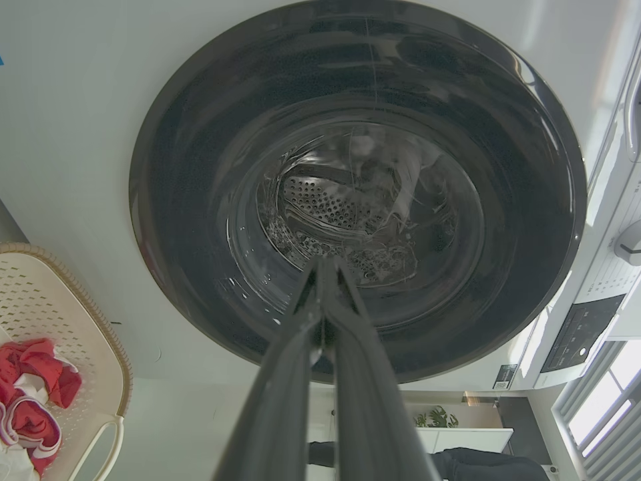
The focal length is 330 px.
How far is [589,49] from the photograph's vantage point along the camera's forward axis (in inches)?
10.50

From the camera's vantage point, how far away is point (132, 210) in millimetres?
403

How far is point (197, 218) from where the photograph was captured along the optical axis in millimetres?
395

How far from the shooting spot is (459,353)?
17.93 inches

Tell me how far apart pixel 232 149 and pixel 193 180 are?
5.6 cm

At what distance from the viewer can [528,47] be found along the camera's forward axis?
27.3 centimetres

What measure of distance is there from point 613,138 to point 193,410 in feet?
3.658

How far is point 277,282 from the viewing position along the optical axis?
0.484 meters

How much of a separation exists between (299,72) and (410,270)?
0.291 meters

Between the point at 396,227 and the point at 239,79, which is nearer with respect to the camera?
the point at 239,79

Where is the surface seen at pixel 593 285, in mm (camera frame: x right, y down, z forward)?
(365, 60, 422)

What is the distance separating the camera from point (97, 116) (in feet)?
1.173

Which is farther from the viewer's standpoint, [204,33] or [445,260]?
[445,260]

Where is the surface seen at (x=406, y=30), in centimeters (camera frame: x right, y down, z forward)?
(6.9, -16.8, 26.4)

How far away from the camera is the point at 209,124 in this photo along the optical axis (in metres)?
0.329

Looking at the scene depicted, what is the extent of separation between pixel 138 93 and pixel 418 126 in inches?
11.30

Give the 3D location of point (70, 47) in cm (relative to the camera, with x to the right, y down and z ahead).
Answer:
(-24.9, -19.3, 32.0)

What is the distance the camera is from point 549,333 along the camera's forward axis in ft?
1.540

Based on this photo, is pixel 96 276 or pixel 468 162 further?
pixel 96 276

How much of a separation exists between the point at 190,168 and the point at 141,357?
424 millimetres

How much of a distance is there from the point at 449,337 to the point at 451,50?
35.3 cm
